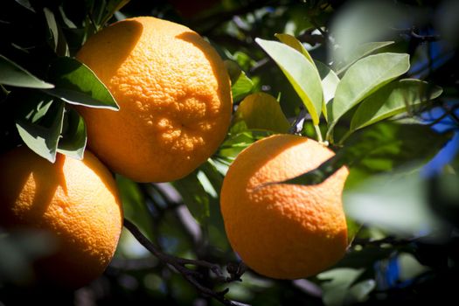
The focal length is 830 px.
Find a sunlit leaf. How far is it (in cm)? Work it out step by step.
Location: (393, 101)
Edge pixels: (351, 121), (436, 86)
Size in the image = sqrt((436 - 351)^2 + (121 - 86)^2) = 92 px
True size: about 5.0 cm
Depth = focal length * true size / size in the image = 830 * 5.0 / 92 = 45.1 cm
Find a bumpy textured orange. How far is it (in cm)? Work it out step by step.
Location: (156, 99)
Edge pixels: (142, 17), (171, 179)
Size in the image = sqrt((171 - 142)^2 + (179 - 17)^2) = 165 px
True size: about 8.8 cm
Depth = focal length * true size / size in the image = 830 * 8.8 / 165 = 44.3 cm
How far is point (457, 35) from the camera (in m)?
0.311
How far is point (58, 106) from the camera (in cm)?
44.6
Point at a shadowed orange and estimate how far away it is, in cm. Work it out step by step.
Location: (284, 208)
Edge pixels: (265, 138), (303, 276)
Size in the image = sqrt((303 - 265)^2 + (276 - 138)^2) = 143 px
True size: about 7.1 cm
Depth = focal length * true size / size in the image = 830 * 7.1 / 143 = 41.2 cm
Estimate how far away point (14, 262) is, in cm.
33.1
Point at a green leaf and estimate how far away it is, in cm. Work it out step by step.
Location: (378, 151)
Edge pixels: (273, 183), (448, 135)
Size in the image = sqrt((448 - 273)^2 + (183 - 135)^2) = 181 px
True size: about 7.6 cm
Depth = focal length * true size / size in the image = 830 * 7.6 / 181 = 34.9 cm
